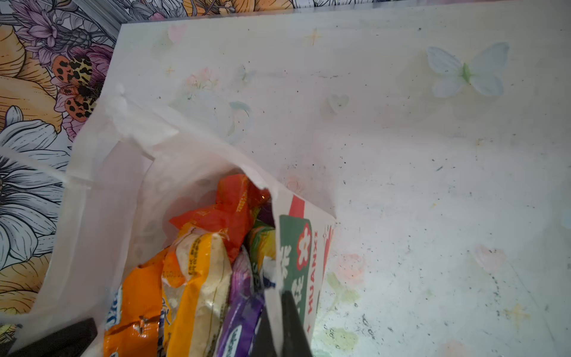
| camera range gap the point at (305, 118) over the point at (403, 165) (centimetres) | 5.1 |
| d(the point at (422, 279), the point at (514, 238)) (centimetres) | 12.4 |
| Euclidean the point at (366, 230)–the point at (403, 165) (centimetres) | 10.9 |
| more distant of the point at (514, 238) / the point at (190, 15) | point at (190, 15) |
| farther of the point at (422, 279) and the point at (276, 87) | point at (276, 87) |
